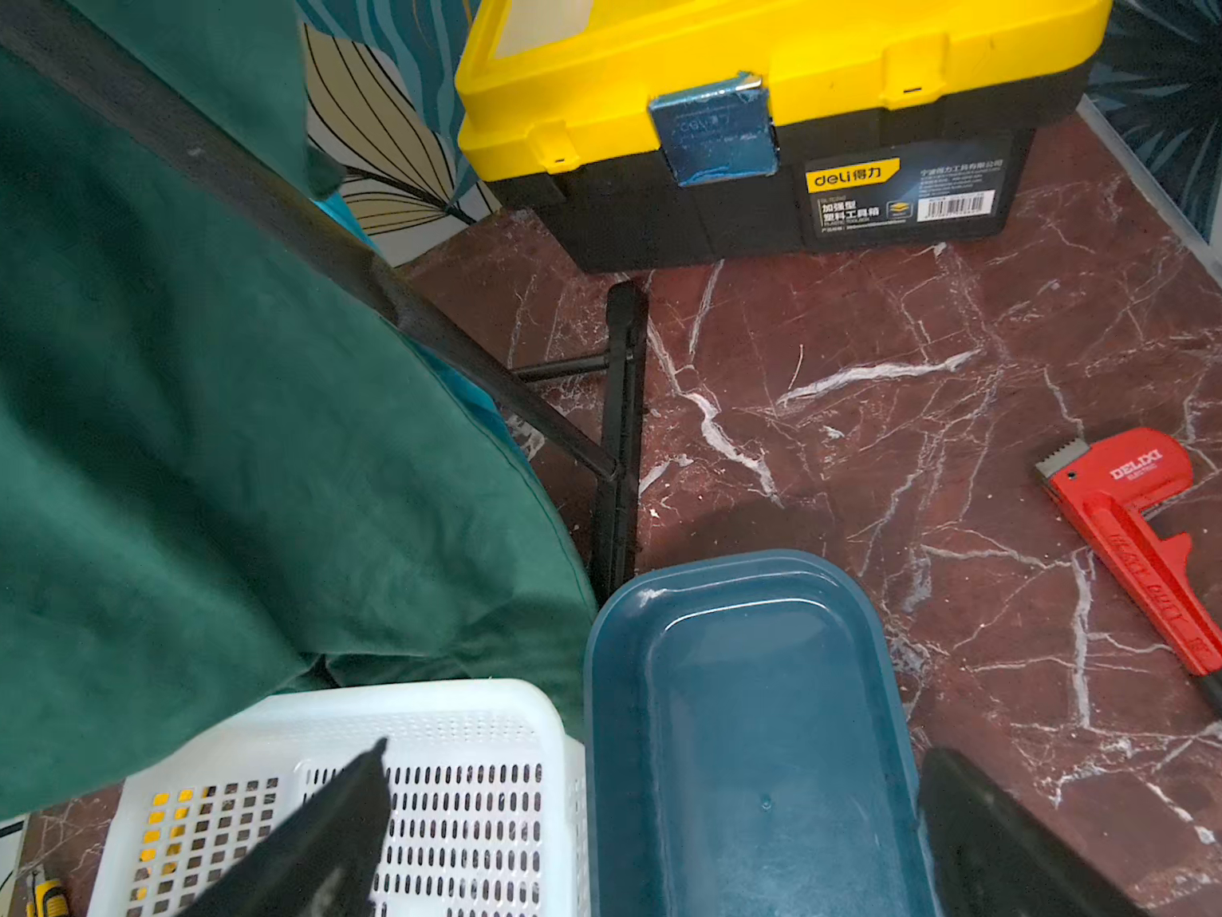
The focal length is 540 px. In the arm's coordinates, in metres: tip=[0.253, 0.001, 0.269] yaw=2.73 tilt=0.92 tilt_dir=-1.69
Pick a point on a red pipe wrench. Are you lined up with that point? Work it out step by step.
Red pipe wrench: pixel (1125, 531)
Where the gripper would land if lowered straight down: (809, 735)
Offset right in the picture ≈ 0.172 m
Offset up in the picture ≈ 0.094 m
Picture right, in the arm's axes = (cos(yaw), sin(yaw)) = (cos(2.73), sin(2.73)) = (-0.916, 0.400)
Picture up, in the arm's axes = (-sin(yaw), cos(yaw)) = (-0.400, -0.916)
Move = offset right × picture right + offset up × picture up = 0.172 × (-0.916, 0.400) + 0.094 × (-0.400, -0.916) = (-0.195, -0.017) m
New position = tip + move = (0.253, 0.001) + (-0.195, -0.017) = (0.058, -0.016) m
Length of the move = √((-0.195)² + (-0.017)²) = 0.196 m
Lined up (within 0.02 m)? 0.196 ≥ 0.02, so no
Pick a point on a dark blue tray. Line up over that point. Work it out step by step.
Dark blue tray: pixel (730, 563)
Where the gripper would land if lowered straight down: (809, 735)
Offset right in the picture ≈ -0.027 m
Offset up in the picture ≈ 0.083 m
Picture right, in the arm's axes = (cos(yaw), sin(yaw)) = (cos(2.73), sin(2.73)) = (-0.916, 0.400)
Picture up, in the arm's axes = (-sin(yaw), cos(yaw)) = (-0.400, -0.916)
Move = offset right × picture right + offset up × picture up = -0.027 × (-0.916, 0.400) + 0.083 × (-0.400, -0.916) = (-0.008, -0.087) m
New position = tip + move = (0.253, 0.001) + (-0.008, -0.087) = (0.245, -0.086) m
Length of the move = √((-0.008)² + (-0.087)²) = 0.087 m
Lined up before the move (within 0.02 m)? 0.087 ≥ 0.02, so no
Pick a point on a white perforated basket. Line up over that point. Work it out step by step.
White perforated basket: pixel (397, 696)
Where the gripper would land if lowered straight down: (809, 735)
Offset right in the picture ≈ -0.215 m
Offset up in the picture ≈ 0.018 m
Picture right, in the arm's axes = (cos(yaw), sin(yaw)) = (cos(2.73), sin(2.73)) = (-0.916, 0.400)
Picture up, in the arm's axes = (-sin(yaw), cos(yaw)) = (-0.400, -0.916)
Move = offset right × picture right + offset up × picture up = -0.215 × (-0.916, 0.400) + 0.018 × (-0.400, -0.916) = (0.190, -0.102) m
New position = tip + move = (0.253, 0.001) + (0.190, -0.102) = (0.443, -0.101) m
Length of the move = √(0.190² + (-0.102)²) = 0.216 m
Lined up before the move (within 0.02 m)? 0.216 ≥ 0.02, so no
